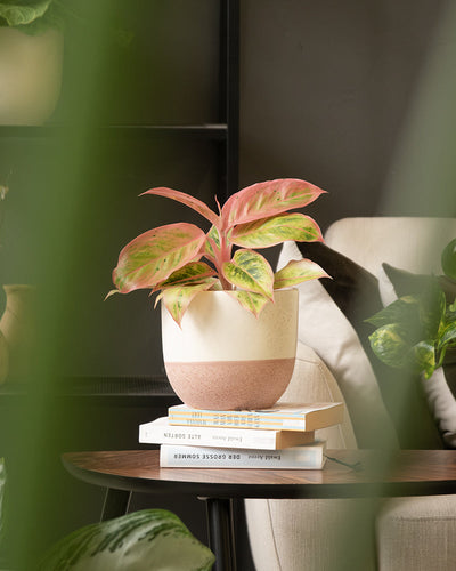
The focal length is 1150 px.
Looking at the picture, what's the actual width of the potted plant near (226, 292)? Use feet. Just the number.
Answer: 0.9
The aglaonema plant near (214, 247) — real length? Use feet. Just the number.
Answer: 0.8
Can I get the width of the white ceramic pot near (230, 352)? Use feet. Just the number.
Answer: 0.5
